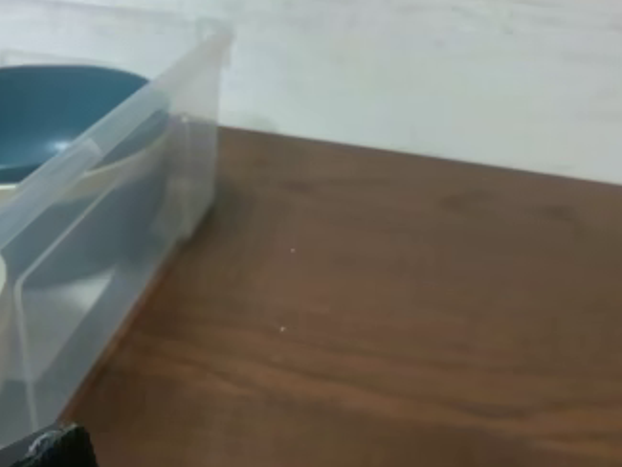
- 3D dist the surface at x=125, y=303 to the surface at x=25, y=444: 30 centimetres.
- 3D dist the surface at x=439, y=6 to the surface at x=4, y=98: 35 centimetres.
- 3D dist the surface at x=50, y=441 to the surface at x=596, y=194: 55 centimetres.
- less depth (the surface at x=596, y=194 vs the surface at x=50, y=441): The surface at x=50, y=441.
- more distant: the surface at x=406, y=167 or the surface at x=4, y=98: The surface at x=406, y=167.
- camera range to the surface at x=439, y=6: 54 centimetres.
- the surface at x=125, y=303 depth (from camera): 38 centimetres.
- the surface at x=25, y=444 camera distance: 9 centimetres.
